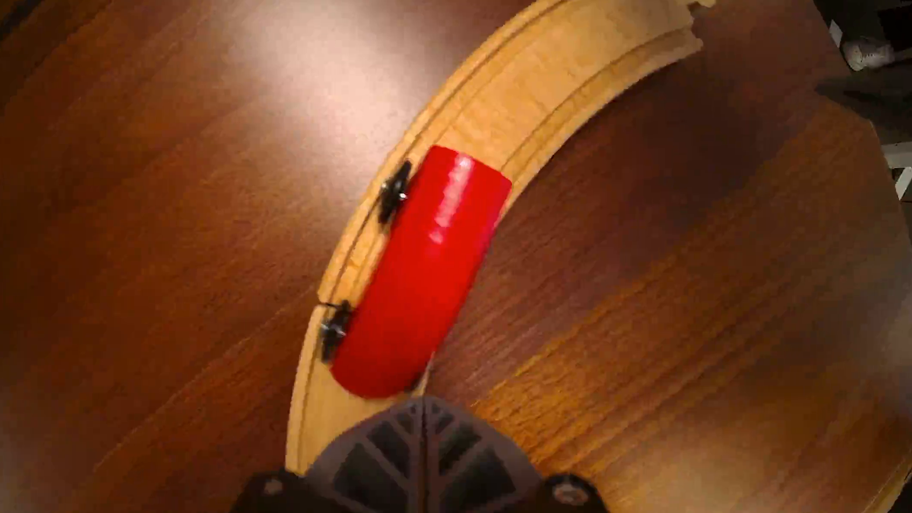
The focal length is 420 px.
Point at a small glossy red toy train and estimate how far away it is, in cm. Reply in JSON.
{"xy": [442, 213], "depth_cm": 11.5}
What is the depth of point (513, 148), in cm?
13.0
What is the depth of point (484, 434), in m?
0.096
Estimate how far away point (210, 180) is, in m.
0.130
